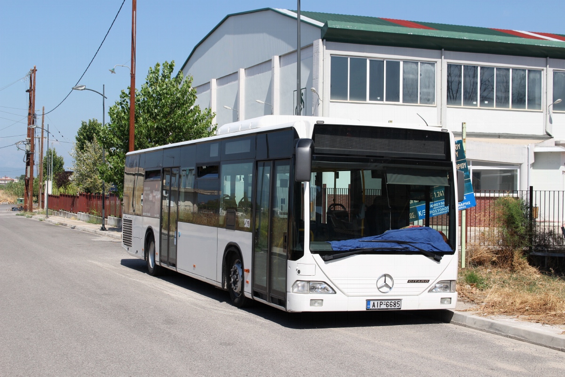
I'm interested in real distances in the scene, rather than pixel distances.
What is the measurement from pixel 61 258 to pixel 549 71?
2859 cm

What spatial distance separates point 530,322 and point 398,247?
81.5 inches

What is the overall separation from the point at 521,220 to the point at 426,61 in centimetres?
2025

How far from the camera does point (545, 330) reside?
7.92 m

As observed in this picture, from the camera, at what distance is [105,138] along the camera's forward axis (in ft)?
95.2

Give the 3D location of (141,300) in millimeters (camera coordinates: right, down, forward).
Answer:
(-2425, 1931, 10617)

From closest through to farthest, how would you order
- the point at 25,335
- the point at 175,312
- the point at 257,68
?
the point at 25,335 < the point at 175,312 < the point at 257,68

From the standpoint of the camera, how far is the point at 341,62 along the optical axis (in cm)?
3112

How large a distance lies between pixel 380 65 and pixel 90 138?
50.1 metres

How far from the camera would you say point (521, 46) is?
33875mm

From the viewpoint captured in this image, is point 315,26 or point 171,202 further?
point 315,26

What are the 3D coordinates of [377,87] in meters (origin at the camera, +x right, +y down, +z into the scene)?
(4.90, -5.17, 31.75)

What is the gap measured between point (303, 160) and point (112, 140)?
73.7 ft

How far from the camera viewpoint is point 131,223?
1645 cm

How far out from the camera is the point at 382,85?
3177 cm

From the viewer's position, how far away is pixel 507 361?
6.81 meters

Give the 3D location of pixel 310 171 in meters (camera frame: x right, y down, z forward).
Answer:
(0.35, -0.21, 7.82)

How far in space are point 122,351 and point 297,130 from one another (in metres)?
3.61

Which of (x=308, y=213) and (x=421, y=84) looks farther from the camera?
(x=421, y=84)

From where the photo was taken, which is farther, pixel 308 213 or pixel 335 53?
pixel 335 53

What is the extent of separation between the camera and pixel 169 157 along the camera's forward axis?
13.6m

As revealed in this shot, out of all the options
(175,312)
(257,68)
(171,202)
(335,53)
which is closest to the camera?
(175,312)

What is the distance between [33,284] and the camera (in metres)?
12.4
